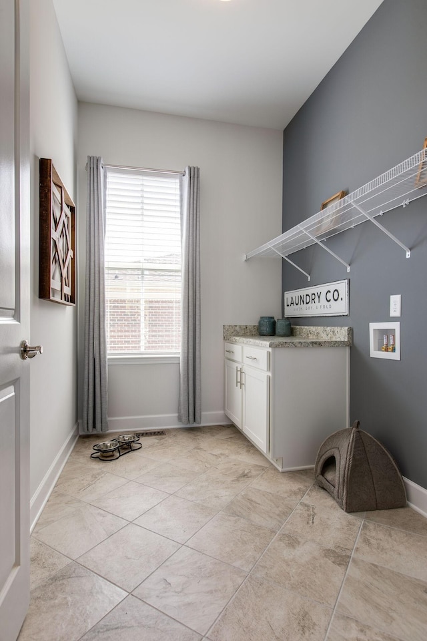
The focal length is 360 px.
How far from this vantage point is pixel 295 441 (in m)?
2.33

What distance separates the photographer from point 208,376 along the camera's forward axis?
11.1 feet

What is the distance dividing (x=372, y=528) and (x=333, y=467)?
485 millimetres

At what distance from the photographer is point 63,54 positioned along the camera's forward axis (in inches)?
100

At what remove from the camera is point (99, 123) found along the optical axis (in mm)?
3174

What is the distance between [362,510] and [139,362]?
211 cm

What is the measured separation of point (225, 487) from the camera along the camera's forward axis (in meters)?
2.10

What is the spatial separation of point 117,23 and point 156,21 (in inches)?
10.5

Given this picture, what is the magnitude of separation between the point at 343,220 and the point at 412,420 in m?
1.27

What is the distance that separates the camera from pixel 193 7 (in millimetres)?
2201

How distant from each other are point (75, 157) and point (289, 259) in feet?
6.78

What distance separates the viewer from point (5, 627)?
986 mm

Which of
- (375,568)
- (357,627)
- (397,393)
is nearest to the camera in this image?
(357,627)

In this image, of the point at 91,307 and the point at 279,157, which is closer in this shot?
the point at 91,307

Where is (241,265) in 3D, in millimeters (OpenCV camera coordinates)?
(270, -538, 3479)

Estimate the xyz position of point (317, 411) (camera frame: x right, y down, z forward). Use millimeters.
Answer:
(695, 606, 2371)

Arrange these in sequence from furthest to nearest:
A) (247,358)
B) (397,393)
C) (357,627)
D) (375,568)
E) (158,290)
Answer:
(158,290), (247,358), (397,393), (375,568), (357,627)

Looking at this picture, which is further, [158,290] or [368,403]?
[158,290]

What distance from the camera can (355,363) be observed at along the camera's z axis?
2379 millimetres

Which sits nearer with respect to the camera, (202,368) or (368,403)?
(368,403)

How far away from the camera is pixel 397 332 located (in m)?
2.00

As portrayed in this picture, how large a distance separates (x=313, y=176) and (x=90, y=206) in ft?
6.16

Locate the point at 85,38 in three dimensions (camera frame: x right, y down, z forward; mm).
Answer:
(-890, -1953, 2467)
